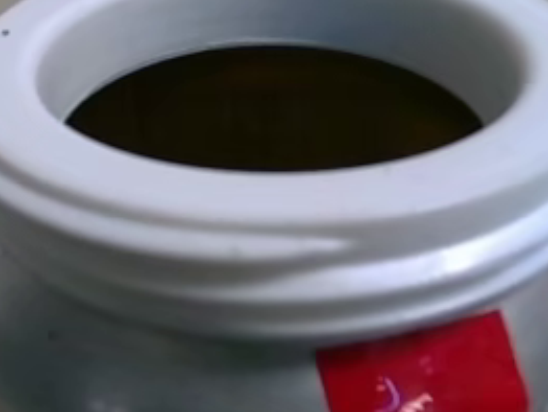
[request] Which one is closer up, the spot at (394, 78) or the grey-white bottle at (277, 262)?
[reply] The grey-white bottle at (277, 262)
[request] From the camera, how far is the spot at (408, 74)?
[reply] 9.8 cm
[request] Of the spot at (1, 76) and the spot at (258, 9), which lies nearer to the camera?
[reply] The spot at (1, 76)
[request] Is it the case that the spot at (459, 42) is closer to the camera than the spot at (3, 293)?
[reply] Nope
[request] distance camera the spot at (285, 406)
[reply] 6.5 cm
